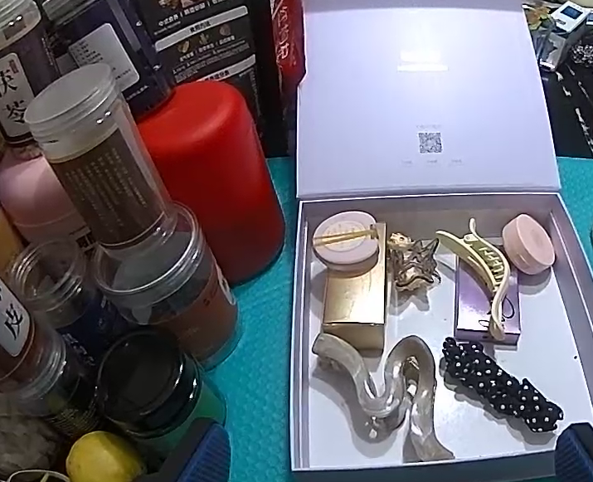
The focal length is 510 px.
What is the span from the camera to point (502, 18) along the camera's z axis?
434 mm

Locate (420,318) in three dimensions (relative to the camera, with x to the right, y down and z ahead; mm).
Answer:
(97, 61, 386)

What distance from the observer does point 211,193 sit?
0.365 metres

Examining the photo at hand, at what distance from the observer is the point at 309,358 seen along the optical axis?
0.376m

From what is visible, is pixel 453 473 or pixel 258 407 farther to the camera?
pixel 258 407

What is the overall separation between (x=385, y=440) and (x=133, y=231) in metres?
0.217

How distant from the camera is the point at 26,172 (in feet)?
1.064

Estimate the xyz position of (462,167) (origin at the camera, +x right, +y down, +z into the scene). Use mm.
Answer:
(134, -62, 399)

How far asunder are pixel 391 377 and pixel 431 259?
11.5cm

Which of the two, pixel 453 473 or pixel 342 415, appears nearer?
pixel 453 473

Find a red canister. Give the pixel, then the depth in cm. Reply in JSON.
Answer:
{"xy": [211, 179], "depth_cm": 35.9}

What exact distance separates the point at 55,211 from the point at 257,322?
182 mm

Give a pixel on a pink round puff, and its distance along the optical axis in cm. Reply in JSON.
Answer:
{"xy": [527, 241], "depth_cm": 37.6}

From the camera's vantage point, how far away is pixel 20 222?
0.336m

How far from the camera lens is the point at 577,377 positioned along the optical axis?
330 mm

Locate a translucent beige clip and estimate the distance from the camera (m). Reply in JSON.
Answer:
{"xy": [390, 396], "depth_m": 0.313}

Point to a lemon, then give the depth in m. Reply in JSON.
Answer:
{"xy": [100, 465], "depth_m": 0.300}

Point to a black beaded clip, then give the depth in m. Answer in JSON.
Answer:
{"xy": [503, 396], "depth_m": 0.315}

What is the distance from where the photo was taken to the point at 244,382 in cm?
37.5

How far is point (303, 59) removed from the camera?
0.428 meters

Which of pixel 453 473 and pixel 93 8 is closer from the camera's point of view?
pixel 453 473

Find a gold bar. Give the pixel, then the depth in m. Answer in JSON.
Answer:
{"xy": [353, 304], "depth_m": 0.360}

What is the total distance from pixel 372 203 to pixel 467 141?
96 mm
